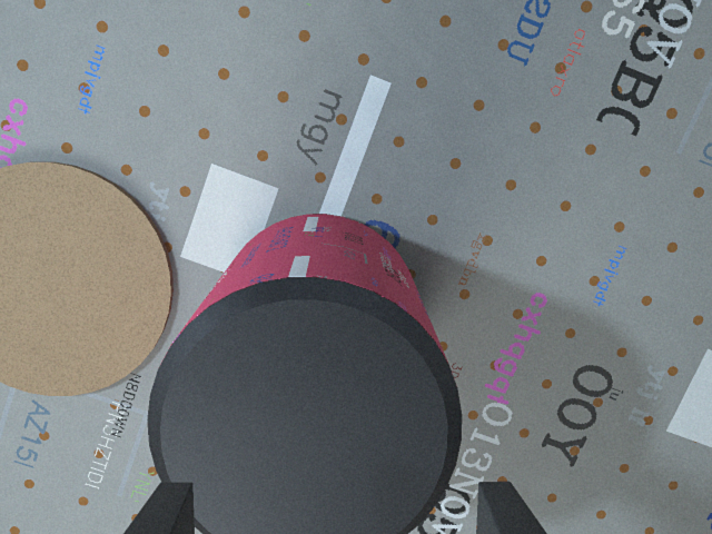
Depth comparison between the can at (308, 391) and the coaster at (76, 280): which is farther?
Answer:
Looks like the coaster.
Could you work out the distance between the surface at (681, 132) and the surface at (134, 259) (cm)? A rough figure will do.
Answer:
Estimated: 21 cm.
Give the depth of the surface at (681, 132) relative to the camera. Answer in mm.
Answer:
Maybe 258 mm.
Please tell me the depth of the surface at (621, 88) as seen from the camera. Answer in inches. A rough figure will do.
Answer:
The camera is 10 in from the surface at (621, 88).
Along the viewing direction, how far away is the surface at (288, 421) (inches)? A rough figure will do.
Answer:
Roughly 6 in from the viewpoint.
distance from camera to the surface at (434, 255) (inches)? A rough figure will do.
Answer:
Around 10 in.
